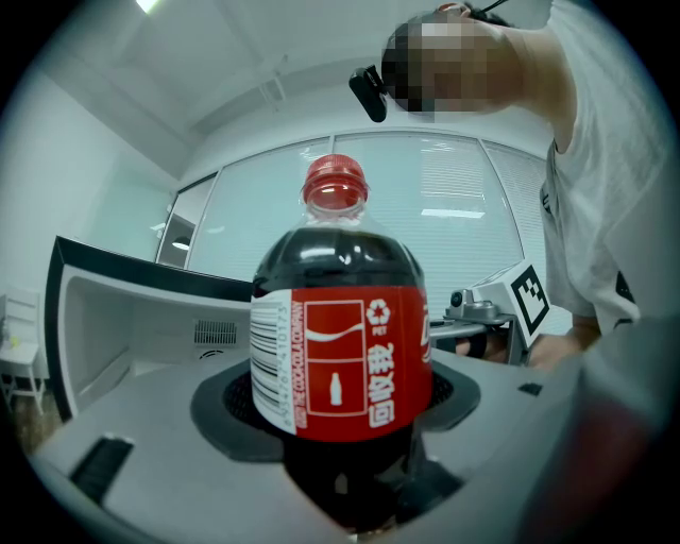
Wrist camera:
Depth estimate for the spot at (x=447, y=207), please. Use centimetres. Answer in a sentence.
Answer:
From the lens, the spot at (x=447, y=207) is about 69.0 centimetres away.
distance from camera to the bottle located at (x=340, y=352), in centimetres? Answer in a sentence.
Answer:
The camera is separated from the bottle located at (x=340, y=352) by 5.1 centimetres.
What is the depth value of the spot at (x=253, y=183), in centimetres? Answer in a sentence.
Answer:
The range from the camera to the spot at (x=253, y=183) is 98.4 centimetres.
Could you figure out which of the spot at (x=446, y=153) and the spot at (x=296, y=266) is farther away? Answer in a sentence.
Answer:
Of the pair the spot at (x=446, y=153) and the spot at (x=296, y=266), the one farther out is the spot at (x=446, y=153).
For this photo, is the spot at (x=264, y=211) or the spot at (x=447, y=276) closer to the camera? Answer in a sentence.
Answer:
In the comparison between the spot at (x=264, y=211) and the spot at (x=447, y=276), the closer to the camera is the spot at (x=447, y=276).
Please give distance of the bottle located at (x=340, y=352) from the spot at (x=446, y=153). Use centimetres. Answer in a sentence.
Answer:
distance from the bottle located at (x=340, y=352) to the spot at (x=446, y=153) is roughly 123.6 centimetres
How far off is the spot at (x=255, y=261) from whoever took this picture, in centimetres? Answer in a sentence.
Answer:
From where the picture was taken, the spot at (x=255, y=261) is about 83.0 centimetres away.
